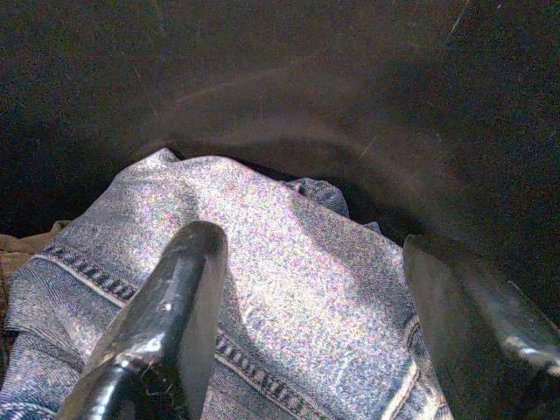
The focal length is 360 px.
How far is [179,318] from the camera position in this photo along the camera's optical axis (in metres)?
0.061

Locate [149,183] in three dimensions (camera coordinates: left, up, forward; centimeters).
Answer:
(8.1, 1.5, 21.9)

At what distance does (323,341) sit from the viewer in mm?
170

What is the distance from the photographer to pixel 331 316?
6.68 inches

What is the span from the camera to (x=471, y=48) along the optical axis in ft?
0.352

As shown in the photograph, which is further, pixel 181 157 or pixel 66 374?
pixel 181 157

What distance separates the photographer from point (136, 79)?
0.177 meters

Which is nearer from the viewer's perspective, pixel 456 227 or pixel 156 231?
pixel 456 227

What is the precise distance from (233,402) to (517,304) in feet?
0.442

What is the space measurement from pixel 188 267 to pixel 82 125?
0.537 ft

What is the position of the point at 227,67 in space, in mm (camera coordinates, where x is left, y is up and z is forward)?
(25, 64, 163)

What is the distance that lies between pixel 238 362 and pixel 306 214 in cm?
8.0

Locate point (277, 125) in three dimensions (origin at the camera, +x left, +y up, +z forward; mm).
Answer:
(2, 42, 183)

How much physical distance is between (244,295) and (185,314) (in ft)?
0.436

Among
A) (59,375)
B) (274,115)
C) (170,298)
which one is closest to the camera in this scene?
(170,298)

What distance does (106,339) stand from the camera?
61mm

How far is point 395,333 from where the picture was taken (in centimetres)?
15.7

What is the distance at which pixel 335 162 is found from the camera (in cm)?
18.5

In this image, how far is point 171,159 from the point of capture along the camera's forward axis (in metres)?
0.221

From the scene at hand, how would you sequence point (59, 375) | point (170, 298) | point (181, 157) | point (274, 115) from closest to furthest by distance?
point (170, 298)
point (59, 375)
point (274, 115)
point (181, 157)

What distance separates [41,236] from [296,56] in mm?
184
